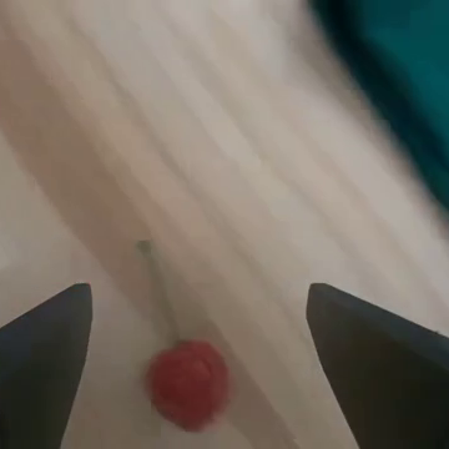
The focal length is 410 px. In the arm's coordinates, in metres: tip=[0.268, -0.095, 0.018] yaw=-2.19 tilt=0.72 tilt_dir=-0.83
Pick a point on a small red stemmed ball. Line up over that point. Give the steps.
Small red stemmed ball: at (187, 382)
Going straight down, the gripper lands at: (176, 315)
Offset right in the image ≈ 0.002 m
Offset up in the image ≈ -0.022 m
Image right, in the arm's axes = (cos(yaw), sin(yaw)) = (cos(-2.19), sin(-2.19)) = (-0.580, -0.814)
Image up, in the arm's axes = (-sin(yaw), cos(yaw)) = (0.814, -0.580)
Move = offset right × image right + offset up × image up = 0.002 × (-0.580, -0.814) + (-0.022) × (0.814, -0.580) = (-0.019, 0.011) m
Goal = tip + move = (0.268, -0.095) + (-0.019, 0.011) = (0.249, -0.084) m
Distance to move = √((-0.019)² + 0.011²) = 0.022 m
Lined up to begin with (within 0.02 m)? 0.022 ≥ 0.02, so no
